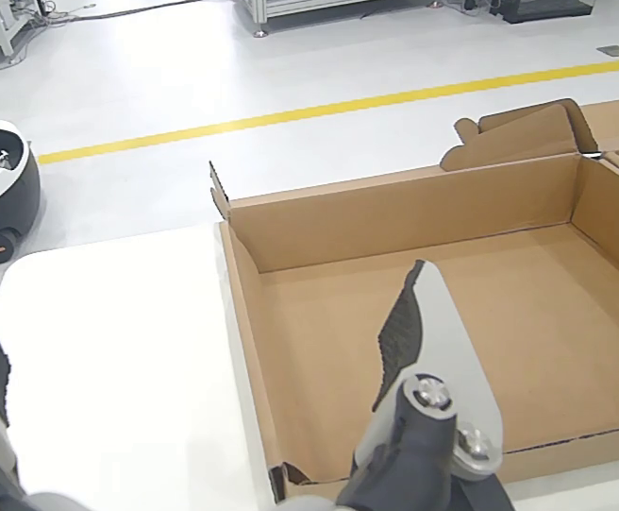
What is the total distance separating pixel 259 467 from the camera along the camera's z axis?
30.7 centimetres

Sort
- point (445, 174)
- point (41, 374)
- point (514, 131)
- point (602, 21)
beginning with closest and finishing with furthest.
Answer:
point (41, 374)
point (445, 174)
point (514, 131)
point (602, 21)

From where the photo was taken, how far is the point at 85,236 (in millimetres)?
1495

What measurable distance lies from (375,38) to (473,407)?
2.957m

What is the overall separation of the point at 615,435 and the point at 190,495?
23.9 centimetres

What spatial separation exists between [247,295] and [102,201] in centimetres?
153.9

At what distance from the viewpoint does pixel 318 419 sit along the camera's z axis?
320 mm

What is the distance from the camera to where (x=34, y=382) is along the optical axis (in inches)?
12.88

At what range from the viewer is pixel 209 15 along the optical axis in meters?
3.249

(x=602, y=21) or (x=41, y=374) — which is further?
(x=602, y=21)

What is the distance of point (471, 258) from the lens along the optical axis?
441 millimetres

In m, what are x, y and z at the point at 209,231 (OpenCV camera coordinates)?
(-0.103, -0.025, 0.476)

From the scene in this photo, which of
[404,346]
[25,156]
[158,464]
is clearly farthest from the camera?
[25,156]

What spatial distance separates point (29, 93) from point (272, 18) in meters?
1.704

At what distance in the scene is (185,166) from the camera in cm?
182.0

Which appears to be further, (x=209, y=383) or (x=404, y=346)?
(x=209, y=383)

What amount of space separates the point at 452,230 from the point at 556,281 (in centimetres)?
8.6

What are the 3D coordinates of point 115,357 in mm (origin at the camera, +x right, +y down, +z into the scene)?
(-158, 87, 353)

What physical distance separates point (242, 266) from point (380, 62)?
2413mm

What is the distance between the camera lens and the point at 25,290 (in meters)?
0.394

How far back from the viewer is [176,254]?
446 mm

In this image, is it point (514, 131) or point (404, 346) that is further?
point (514, 131)

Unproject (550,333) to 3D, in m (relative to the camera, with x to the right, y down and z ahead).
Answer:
(0.171, 0.056, 0.382)
